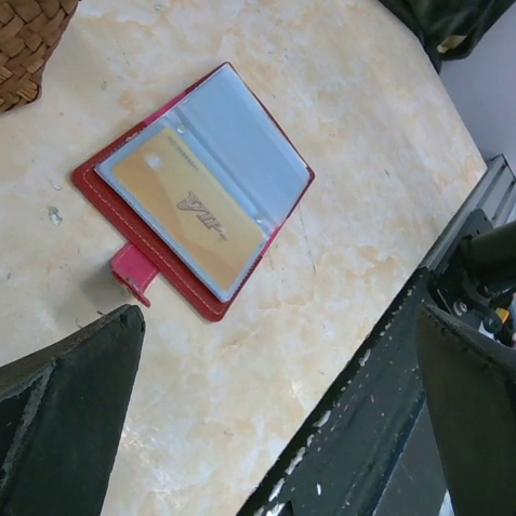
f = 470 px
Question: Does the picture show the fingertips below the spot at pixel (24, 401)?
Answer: No.

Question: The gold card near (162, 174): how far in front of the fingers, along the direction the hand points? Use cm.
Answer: I'd say 11.2 cm.

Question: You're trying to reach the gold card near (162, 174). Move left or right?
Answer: My answer: left.

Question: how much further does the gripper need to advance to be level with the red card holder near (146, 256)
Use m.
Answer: The red card holder near (146, 256): 0.069 m.

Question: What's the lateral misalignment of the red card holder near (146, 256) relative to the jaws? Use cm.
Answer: That's 6.5 cm to the left.

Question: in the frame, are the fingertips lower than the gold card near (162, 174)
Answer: Yes.

